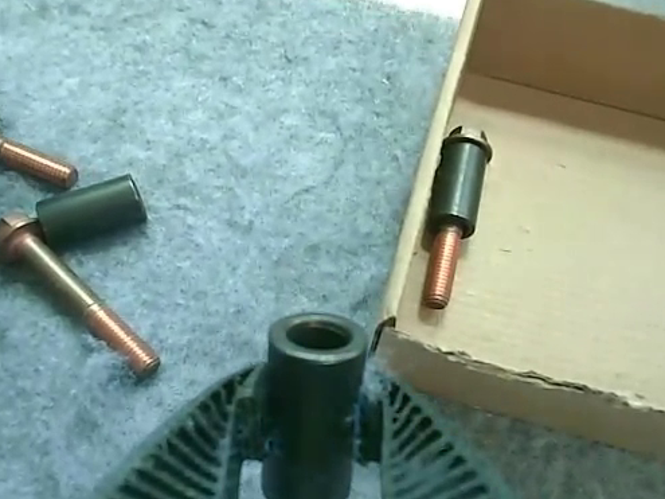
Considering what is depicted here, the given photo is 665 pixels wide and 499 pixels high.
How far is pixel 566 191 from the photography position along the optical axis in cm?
24.8

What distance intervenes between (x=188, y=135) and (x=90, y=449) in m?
0.127

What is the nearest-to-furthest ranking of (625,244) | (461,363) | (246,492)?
1. (461,363)
2. (246,492)
3. (625,244)

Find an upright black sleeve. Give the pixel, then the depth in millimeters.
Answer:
(313, 408), 113 millimeters

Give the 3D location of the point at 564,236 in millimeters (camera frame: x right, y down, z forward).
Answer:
(91, -5, 238)

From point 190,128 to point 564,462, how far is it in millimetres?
189

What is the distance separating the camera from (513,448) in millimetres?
198

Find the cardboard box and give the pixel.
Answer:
(652, 389)

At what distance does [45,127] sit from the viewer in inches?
9.82

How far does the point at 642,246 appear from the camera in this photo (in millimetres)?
237

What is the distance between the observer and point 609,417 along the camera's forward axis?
174 mm

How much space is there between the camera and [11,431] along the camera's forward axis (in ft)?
0.634

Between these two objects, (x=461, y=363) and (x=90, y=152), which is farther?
(x=90, y=152)

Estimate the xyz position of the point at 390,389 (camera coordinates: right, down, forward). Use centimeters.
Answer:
(1.1, 2.8, 11.9)

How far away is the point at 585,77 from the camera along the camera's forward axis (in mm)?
260

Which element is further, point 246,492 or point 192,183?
point 192,183

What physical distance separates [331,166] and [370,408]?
0.482 feet

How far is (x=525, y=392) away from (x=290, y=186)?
0.121m

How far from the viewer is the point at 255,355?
0.209m
